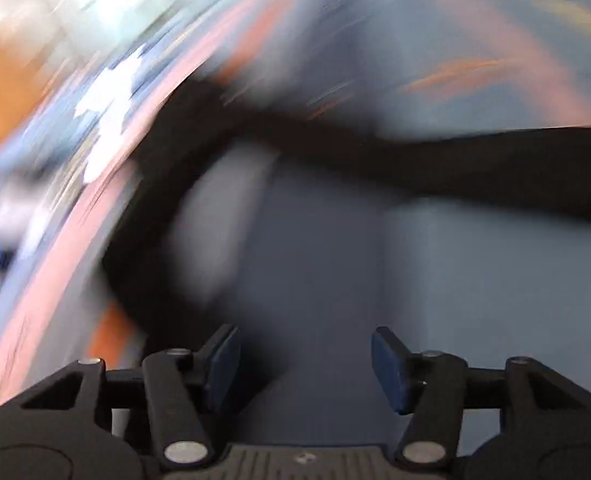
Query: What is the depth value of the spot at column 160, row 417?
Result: Approximately 0.068 m
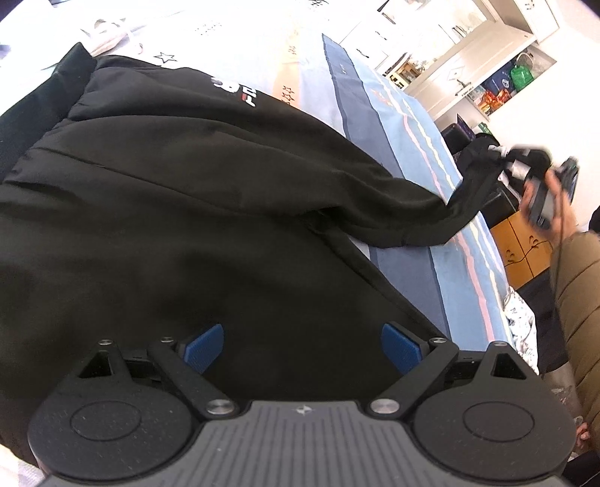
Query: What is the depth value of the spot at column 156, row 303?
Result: Approximately 0.140 m
